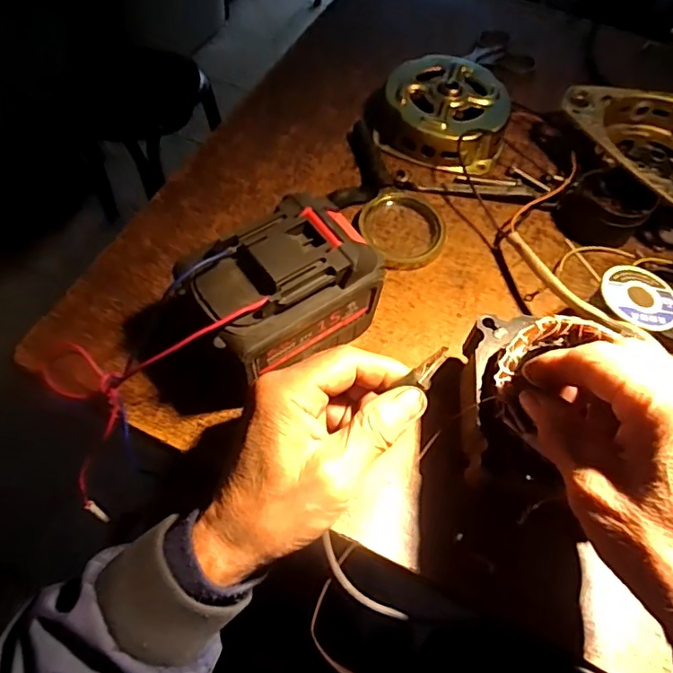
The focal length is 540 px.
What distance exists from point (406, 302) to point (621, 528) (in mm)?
225

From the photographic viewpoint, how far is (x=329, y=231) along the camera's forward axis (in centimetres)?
31.8

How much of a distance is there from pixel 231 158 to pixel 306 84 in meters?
0.12

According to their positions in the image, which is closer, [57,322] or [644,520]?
[644,520]

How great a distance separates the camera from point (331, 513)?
0.26 m

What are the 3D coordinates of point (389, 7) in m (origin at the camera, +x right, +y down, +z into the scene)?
(0.060, -0.371, 0.610)

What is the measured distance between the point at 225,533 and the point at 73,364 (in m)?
0.16

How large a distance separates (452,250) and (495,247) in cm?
3.6

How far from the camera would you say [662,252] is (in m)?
0.44

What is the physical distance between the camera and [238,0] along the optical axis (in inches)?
83.67

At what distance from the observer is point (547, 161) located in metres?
0.48

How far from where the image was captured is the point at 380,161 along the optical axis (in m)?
0.45

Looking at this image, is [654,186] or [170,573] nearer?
[170,573]

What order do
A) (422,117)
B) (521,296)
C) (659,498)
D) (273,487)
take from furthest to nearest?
(422,117)
(521,296)
(273,487)
(659,498)

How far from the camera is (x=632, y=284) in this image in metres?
0.36

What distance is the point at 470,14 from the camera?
2.048 ft

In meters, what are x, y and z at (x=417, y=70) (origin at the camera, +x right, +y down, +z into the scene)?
(0.073, -0.239, 0.486)

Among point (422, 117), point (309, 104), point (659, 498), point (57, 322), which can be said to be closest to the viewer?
point (659, 498)

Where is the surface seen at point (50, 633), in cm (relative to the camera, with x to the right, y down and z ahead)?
(-14.2, 14.7, 26.8)

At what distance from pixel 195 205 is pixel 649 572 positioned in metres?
0.38

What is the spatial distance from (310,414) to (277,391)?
0.065 feet

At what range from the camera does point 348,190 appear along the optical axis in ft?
1.47

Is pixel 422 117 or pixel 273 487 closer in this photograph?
pixel 273 487
